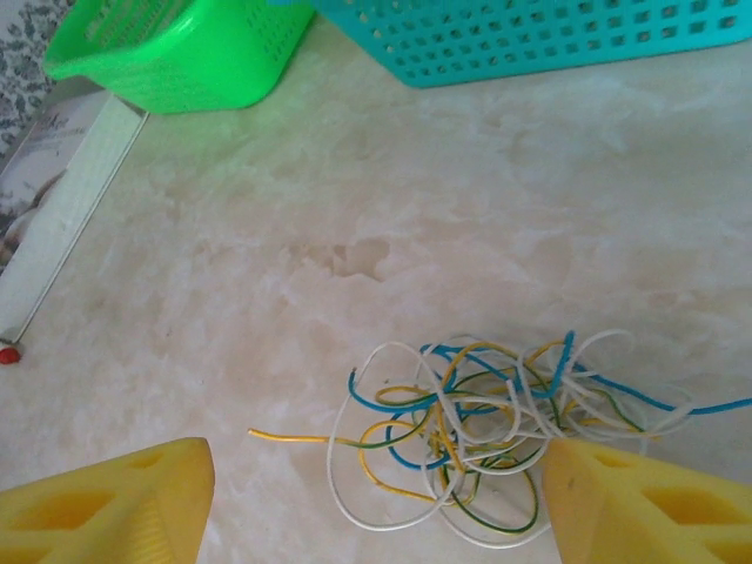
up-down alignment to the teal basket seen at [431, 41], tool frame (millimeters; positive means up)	84
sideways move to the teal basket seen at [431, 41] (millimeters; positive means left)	-30
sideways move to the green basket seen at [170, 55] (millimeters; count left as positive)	143
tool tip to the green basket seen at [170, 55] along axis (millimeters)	290
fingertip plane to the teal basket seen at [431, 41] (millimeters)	214
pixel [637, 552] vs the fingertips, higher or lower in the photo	lower
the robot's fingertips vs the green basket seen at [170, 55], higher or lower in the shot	lower
